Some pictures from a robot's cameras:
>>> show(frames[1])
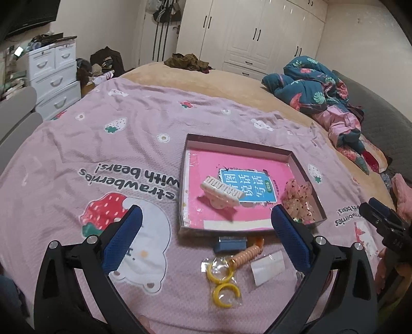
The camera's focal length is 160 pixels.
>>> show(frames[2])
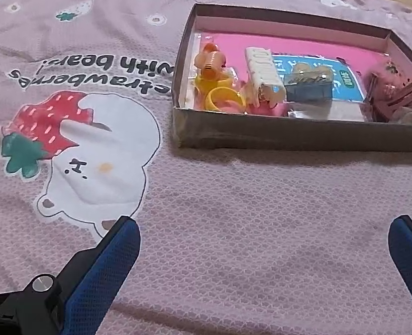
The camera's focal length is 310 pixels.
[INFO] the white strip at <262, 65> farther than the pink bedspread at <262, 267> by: 4 inches
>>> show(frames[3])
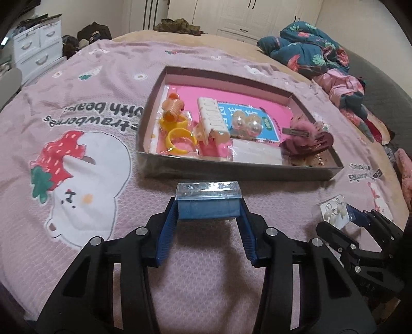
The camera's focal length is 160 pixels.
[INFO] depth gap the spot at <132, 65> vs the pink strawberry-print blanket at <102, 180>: 7 inches
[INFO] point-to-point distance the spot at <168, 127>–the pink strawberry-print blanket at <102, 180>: 4 inches
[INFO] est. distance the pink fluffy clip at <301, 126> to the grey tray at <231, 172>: 5 inches
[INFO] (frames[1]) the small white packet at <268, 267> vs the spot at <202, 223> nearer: The small white packet at <268, 267>
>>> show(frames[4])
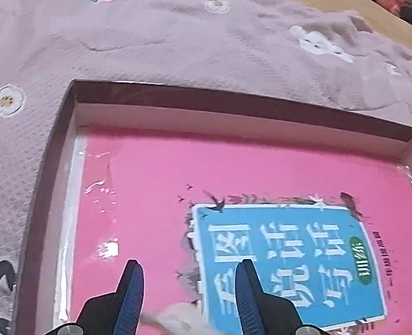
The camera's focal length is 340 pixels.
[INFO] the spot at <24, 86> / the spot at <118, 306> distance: 8 inches
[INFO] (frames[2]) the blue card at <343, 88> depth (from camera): 12 inches
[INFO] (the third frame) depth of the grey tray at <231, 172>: 6 inches
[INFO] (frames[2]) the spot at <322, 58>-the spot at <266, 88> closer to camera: The spot at <266, 88>
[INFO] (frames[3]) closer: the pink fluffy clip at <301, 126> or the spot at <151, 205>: The spot at <151, 205>
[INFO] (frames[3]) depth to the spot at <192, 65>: 14 inches
